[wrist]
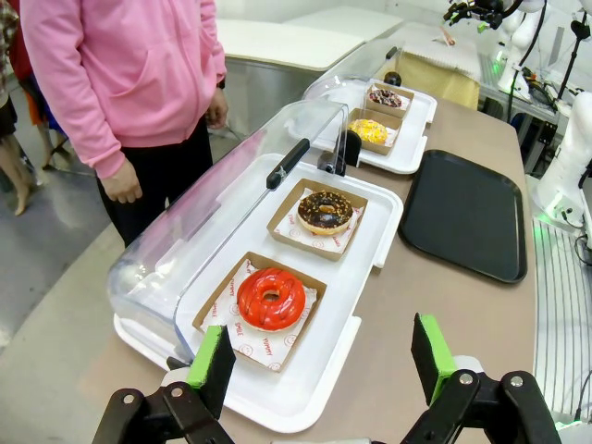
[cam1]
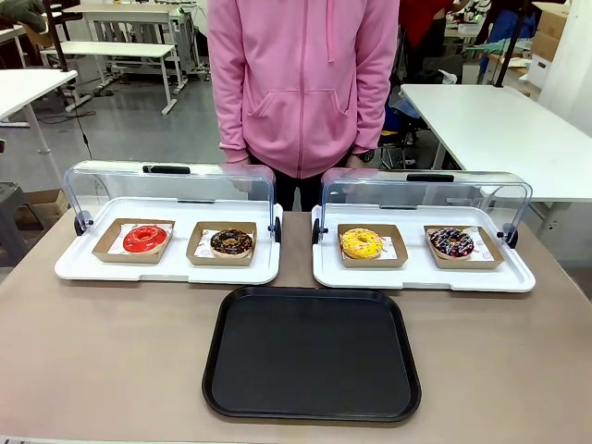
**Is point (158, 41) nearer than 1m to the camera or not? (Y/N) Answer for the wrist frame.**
Y.

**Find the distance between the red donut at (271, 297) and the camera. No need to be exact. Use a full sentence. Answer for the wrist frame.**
The camera is separated from the red donut at (271, 297) by 0.45m.

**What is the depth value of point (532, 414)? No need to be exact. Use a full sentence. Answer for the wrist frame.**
The camera sees point (532, 414) at a depth of 0.07m.

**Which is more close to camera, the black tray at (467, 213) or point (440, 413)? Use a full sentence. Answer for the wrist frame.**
From the camera's viewpoint, the closer of the black tray at (467, 213) and point (440, 413) is point (440, 413).

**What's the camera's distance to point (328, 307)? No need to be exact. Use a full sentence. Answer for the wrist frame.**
Along the camera's viewing axis, point (328, 307) is 0.47m out.

